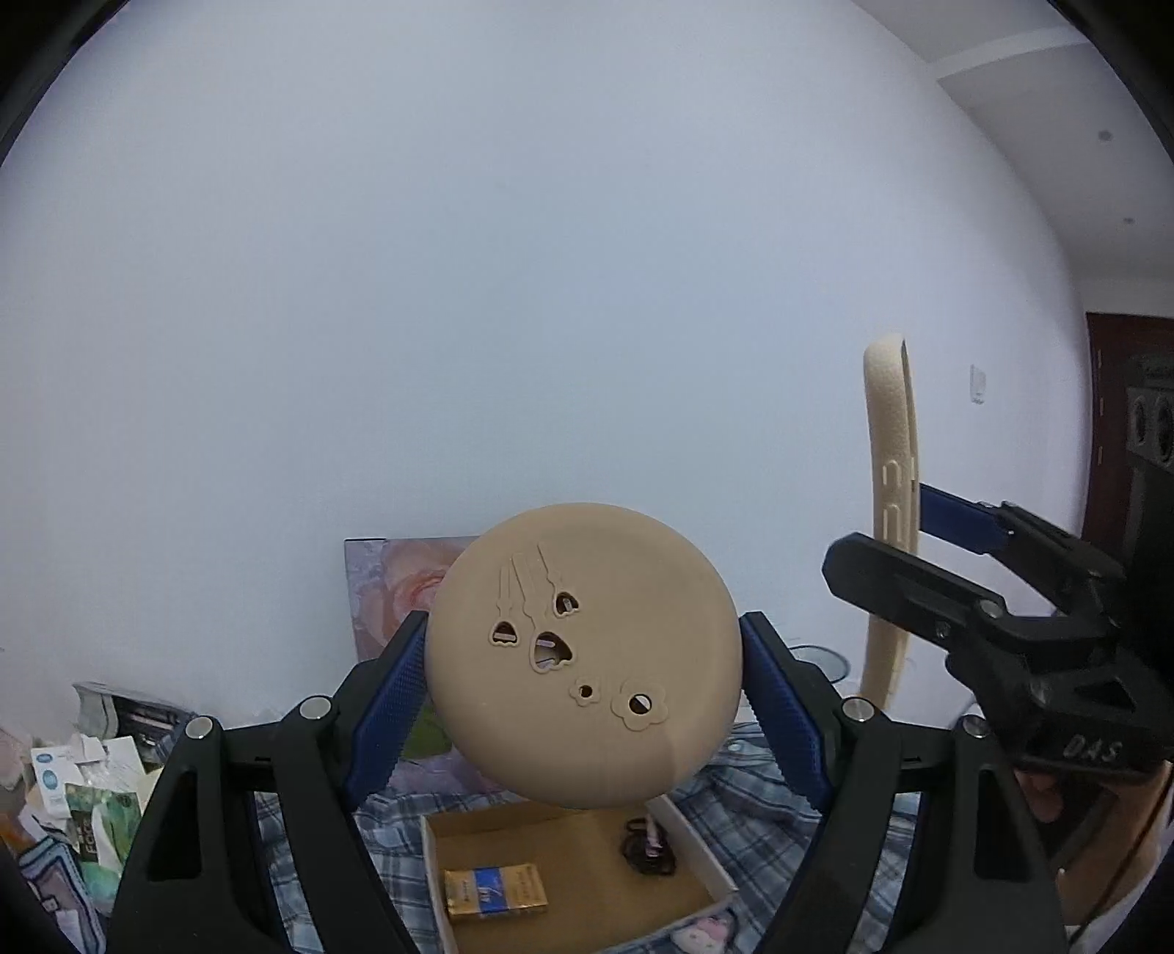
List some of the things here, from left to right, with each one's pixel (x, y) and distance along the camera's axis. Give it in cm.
1. black coiled cable: [645, 847]; 32.2 cm
2. blue plaid cloth: [760, 831]; 35.1 cm

